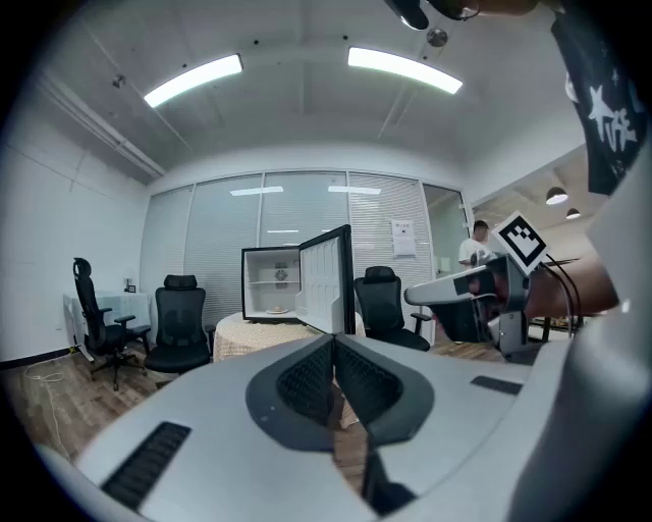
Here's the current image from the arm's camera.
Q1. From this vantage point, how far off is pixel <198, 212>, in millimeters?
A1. 1668

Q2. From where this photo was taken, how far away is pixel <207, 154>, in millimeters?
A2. 1751

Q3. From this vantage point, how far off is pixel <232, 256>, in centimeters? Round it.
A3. 165

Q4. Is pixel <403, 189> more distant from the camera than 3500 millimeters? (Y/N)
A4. N

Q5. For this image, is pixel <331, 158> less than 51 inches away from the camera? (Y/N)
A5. N

